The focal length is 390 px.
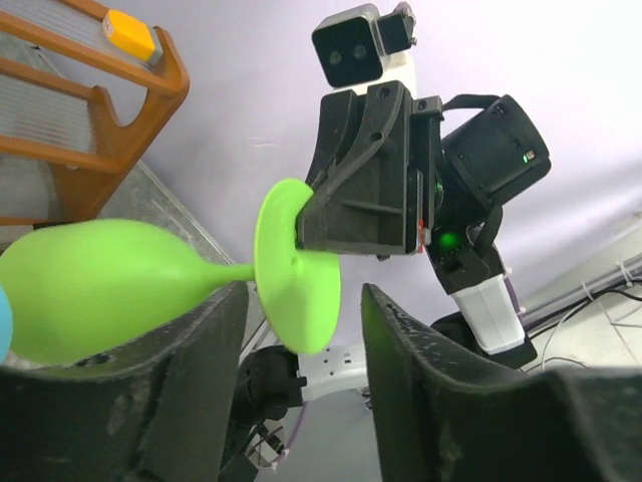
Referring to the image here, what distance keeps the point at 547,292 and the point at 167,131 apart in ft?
2.678

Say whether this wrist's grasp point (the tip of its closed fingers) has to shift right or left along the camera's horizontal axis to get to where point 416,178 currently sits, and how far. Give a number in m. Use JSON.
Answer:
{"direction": "right", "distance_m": 0.055}

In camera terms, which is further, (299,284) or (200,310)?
(299,284)

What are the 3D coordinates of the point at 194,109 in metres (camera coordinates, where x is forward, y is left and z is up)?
(0.743, 0.239, 0.254)

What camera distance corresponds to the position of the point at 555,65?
23.76 inches

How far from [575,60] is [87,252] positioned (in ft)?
2.330

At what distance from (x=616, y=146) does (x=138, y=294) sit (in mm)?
753

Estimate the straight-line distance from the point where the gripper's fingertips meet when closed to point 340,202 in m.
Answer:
0.060

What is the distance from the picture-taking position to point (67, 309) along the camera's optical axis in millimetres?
174

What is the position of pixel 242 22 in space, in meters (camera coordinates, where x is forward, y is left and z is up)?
(0.661, 0.132, 0.375)

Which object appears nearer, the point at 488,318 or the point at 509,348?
the point at 488,318

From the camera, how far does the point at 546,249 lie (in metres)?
0.731

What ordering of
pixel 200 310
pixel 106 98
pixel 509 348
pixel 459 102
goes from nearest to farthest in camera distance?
pixel 200 310, pixel 459 102, pixel 509 348, pixel 106 98

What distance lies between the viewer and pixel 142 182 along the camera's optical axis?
2.431 feet

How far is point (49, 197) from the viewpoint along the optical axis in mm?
576

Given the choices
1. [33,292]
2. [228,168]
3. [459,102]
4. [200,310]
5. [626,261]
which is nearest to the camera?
[200,310]

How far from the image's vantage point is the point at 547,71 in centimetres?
60.8

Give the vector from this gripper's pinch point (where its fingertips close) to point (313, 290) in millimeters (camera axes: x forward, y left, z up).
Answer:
(28, 4, -2)

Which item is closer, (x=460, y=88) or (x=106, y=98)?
(x=106, y=98)

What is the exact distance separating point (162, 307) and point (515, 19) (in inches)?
26.05

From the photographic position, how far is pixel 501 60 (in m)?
0.613

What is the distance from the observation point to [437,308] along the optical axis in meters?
0.776

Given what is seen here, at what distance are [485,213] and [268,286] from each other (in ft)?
0.750

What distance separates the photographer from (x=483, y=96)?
300mm

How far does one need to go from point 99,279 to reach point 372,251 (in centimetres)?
13.2

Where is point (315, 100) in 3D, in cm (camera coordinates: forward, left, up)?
(67.9, 0.8, 24.7)

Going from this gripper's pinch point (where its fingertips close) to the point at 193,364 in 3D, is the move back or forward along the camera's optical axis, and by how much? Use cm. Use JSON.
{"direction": "back", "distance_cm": 6.3}
